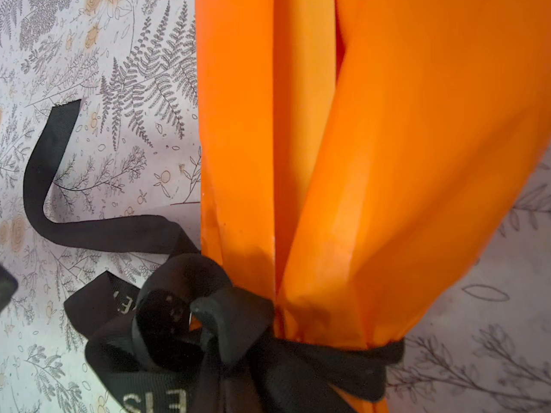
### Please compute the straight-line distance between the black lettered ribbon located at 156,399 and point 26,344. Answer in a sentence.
The direct distance between the black lettered ribbon located at 156,399 and point 26,344 works out to 25.1 centimetres.

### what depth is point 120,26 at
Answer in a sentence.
The camera is separated from point 120,26 by 21.9 centimetres.

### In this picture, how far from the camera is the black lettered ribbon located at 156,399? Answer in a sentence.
The z-distance from the camera to the black lettered ribbon located at 156,399 is 9.8 centimetres.

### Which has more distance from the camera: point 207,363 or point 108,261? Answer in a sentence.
Seen from the camera, of point 108,261 and point 207,363 the further one is point 108,261.

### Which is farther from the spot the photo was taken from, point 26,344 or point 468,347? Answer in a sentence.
Between point 26,344 and point 468,347, the one lying at greater depth is point 26,344.

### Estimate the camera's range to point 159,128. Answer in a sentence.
Point 159,128 appears at a camera distance of 18.7 centimetres.

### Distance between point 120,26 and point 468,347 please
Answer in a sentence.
distance from point 120,26 to point 468,347 is roughly 28.9 centimetres

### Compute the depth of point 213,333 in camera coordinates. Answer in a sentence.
By my estimate, point 213,333 is 8.6 centimetres from the camera.

